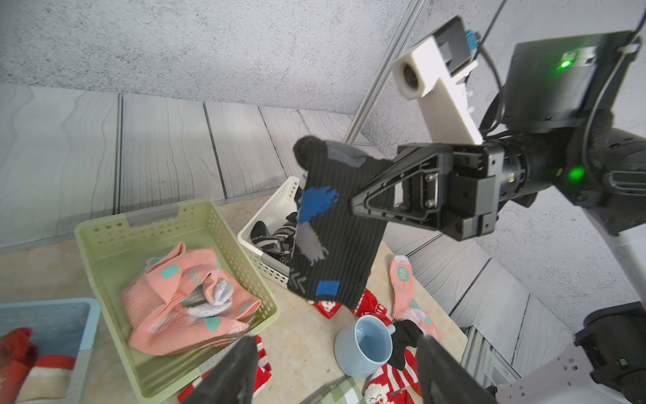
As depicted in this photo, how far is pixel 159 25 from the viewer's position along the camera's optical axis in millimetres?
331

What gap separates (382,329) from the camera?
0.49 meters

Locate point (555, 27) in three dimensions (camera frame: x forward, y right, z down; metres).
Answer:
(0.487, 0.482, -0.379)

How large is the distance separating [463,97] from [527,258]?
700mm

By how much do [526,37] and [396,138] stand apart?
36.3 cm

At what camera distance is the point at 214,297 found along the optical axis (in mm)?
395

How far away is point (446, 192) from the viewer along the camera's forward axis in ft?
0.59

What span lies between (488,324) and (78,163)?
1067 mm

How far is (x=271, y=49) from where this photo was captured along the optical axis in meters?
0.47

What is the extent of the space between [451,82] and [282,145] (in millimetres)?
573

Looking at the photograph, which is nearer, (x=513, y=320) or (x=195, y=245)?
(x=195, y=245)

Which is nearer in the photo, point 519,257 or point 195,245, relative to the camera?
point 195,245

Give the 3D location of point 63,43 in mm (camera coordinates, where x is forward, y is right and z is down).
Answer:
(283, -334, -200)

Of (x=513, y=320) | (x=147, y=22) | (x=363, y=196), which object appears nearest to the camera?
(x=363, y=196)

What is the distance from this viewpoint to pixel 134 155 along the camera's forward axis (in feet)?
1.37

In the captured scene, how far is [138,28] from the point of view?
1.043 feet

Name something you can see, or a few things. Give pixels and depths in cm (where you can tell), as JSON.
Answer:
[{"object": "black sock", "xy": [332, 241], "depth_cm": 20.2}, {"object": "white basket", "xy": [276, 206]}]

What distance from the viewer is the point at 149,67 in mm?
358
